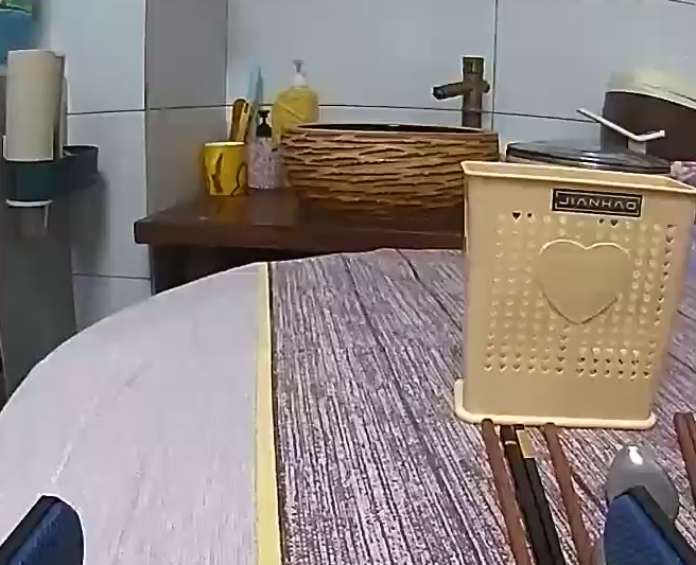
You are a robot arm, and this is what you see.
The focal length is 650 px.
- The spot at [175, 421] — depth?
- 0.387 meters.
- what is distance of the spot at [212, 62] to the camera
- 1.314 meters.
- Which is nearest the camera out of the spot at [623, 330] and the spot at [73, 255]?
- The spot at [623, 330].
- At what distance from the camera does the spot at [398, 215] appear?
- 1.031 meters.
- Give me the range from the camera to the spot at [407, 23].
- 1.326 meters.
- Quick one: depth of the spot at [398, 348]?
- 0.514 meters.
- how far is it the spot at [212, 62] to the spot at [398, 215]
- 0.589 meters.
